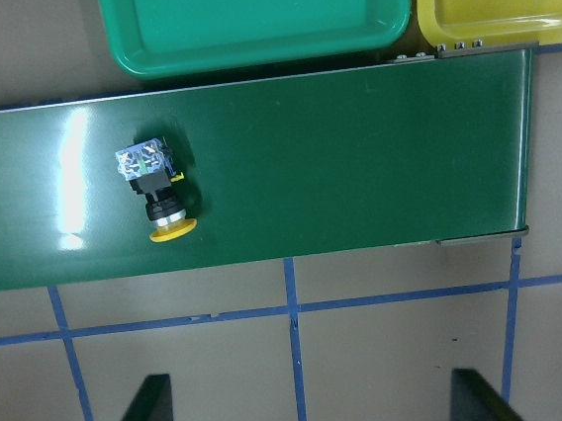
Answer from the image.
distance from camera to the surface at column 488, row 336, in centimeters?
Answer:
About 51.6 centimeters
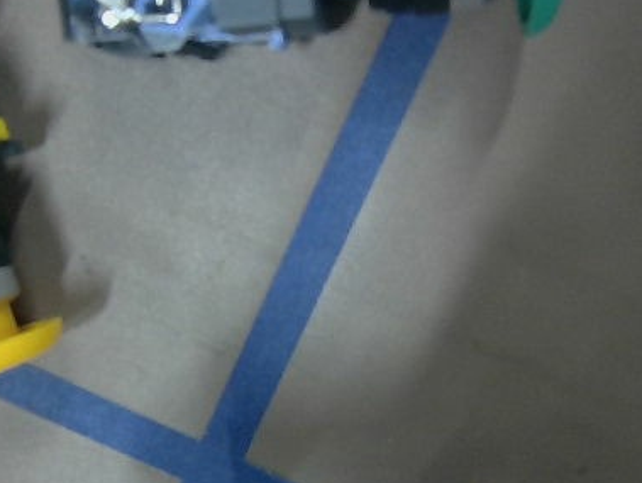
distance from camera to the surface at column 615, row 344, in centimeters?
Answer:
About 15.8 centimeters
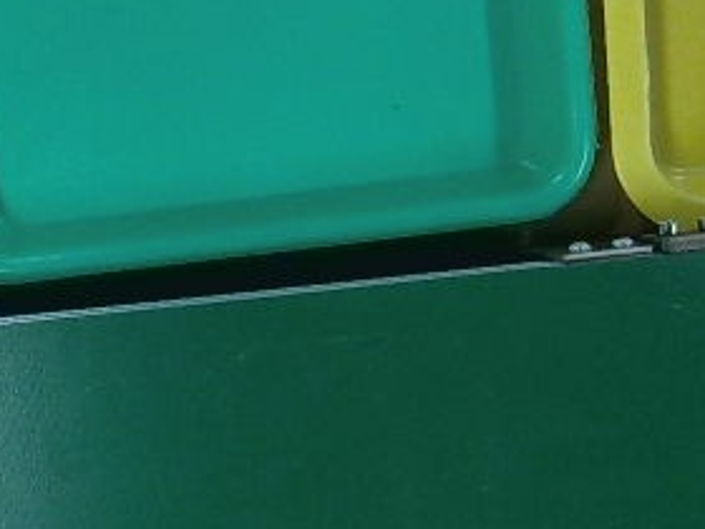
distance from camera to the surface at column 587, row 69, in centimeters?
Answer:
About 45.1 centimeters
